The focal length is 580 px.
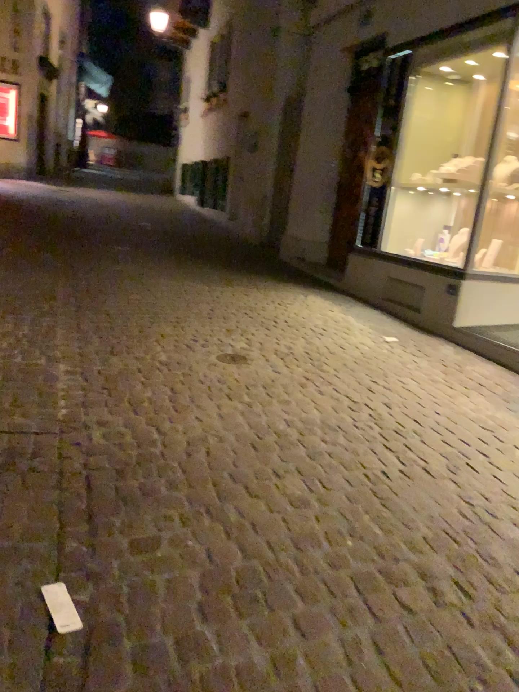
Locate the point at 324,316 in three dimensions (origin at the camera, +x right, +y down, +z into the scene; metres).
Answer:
(0.54, -0.18, 4.76)

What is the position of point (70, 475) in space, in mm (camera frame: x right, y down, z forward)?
(-708, 517, 2168)

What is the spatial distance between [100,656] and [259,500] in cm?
82

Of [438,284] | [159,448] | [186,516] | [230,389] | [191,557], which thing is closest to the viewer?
[191,557]

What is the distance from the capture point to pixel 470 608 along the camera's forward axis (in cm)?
169

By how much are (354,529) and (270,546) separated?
1.04ft

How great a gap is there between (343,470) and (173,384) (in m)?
1.10

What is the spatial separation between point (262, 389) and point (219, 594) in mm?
1555

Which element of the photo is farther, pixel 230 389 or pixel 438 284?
pixel 438 284

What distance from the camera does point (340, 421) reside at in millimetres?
2850

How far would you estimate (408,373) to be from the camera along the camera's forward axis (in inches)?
143

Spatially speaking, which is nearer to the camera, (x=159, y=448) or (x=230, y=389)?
(x=159, y=448)

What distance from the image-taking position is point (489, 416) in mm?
3090

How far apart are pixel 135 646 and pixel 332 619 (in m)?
0.54

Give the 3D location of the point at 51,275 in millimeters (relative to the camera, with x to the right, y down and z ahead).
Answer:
(-1794, -543, 4988)

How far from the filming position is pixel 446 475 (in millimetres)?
2416

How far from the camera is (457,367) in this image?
383 cm

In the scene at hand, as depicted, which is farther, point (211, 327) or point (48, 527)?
point (211, 327)

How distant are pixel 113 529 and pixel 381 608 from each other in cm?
88

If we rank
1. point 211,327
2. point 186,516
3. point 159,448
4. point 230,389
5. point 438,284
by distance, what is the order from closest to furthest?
1. point 186,516
2. point 159,448
3. point 230,389
4. point 211,327
5. point 438,284

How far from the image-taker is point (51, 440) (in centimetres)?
238

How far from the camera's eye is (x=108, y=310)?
4234 mm

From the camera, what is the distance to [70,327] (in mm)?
3787
